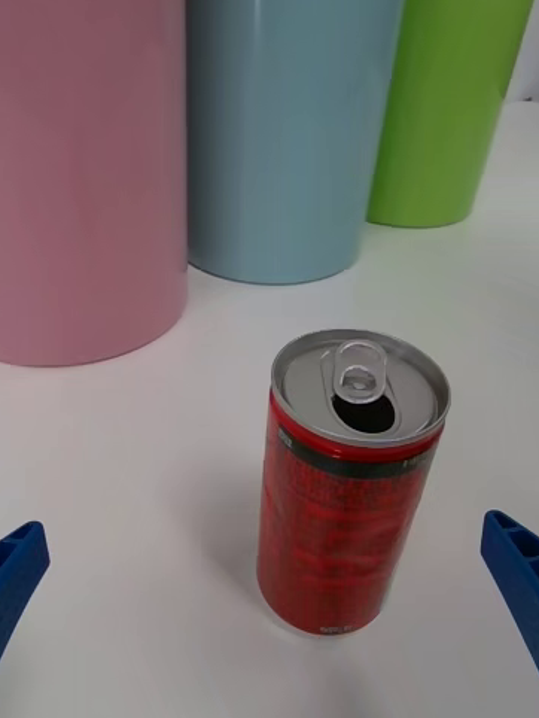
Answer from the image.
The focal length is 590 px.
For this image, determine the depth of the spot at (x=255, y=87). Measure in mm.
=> 339 mm
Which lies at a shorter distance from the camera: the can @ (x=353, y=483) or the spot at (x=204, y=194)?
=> the can @ (x=353, y=483)
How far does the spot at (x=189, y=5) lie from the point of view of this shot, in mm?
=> 328 mm
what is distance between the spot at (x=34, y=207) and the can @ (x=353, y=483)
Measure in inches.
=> 8.1 in
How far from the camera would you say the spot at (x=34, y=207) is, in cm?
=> 27.7 cm
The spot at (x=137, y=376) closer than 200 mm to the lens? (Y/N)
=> N
